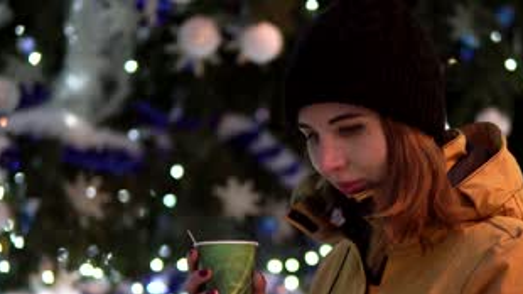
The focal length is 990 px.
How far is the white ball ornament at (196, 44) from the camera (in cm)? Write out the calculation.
Edges: (199, 15), (199, 75)
Actual size: about 16.8 cm
Size in the image = 75 - 15 = 60 px
Distance = focal length * actual size / size in the image = 990 * 16.8 / 60 = 277.2 cm
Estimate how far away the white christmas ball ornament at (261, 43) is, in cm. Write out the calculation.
Edges: (238, 43), (283, 43)
Actual size: about 12.3 cm
Size in the image = 283 - 238 = 45 px
Distance = focal length * actual size / size in the image = 990 * 12.3 / 45 = 270.6 cm
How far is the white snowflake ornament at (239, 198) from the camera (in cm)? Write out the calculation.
Edges: (214, 194), (259, 194)
Actual size: about 13.6 cm
Size in the image = 259 - 214 = 45 px
Distance = focal length * actual size / size in the image = 990 * 13.6 / 45 = 299.2 cm
